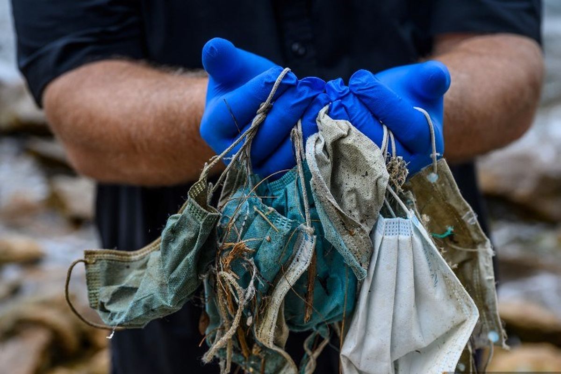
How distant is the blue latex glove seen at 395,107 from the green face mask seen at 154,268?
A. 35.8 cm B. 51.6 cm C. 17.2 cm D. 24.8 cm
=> D.
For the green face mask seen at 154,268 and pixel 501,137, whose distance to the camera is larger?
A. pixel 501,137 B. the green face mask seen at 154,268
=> A.
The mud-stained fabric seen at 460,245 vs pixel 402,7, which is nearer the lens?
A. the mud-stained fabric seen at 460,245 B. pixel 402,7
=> A.
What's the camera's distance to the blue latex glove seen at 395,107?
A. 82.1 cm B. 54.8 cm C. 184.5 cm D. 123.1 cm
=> A.
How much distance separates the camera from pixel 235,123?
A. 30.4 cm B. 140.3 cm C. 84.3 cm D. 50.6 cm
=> C.
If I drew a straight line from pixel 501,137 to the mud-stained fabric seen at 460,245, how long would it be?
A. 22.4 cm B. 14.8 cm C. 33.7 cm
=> A.
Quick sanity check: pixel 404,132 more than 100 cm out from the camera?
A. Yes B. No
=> B.
